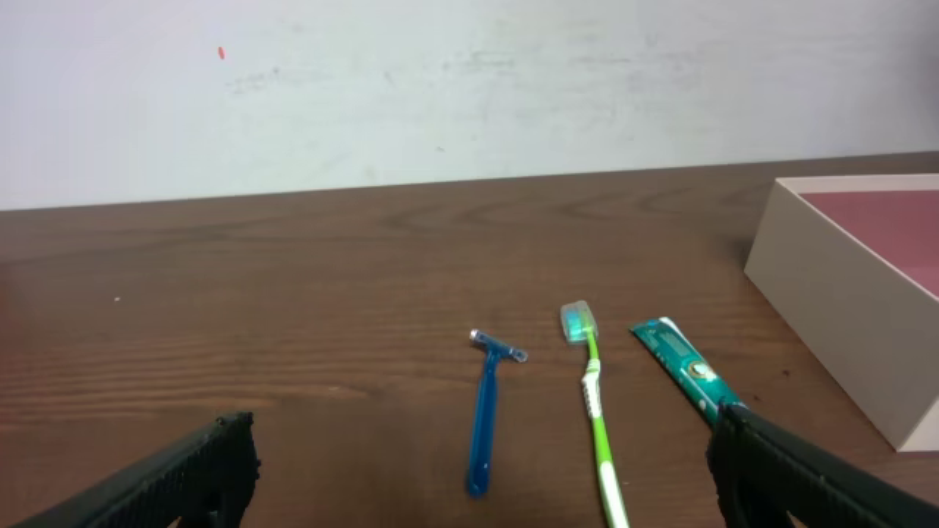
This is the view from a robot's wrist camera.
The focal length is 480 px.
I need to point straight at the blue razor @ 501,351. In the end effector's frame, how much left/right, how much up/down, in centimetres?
2.1 cm right, then 13.8 cm down.
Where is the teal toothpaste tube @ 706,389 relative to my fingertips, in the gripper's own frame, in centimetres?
14.7 cm right, then 12.8 cm down, then 16.2 cm forward.
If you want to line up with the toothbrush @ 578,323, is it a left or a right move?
Right.
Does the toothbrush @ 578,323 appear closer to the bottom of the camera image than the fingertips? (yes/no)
No.
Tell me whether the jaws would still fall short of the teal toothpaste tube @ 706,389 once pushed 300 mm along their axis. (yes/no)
No.
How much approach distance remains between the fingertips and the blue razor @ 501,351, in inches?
8.5 in.
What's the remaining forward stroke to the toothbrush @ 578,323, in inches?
9.1 in.
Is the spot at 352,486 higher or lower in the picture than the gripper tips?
Lower.
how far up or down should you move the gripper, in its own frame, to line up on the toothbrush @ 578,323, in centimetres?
12.5 cm down.
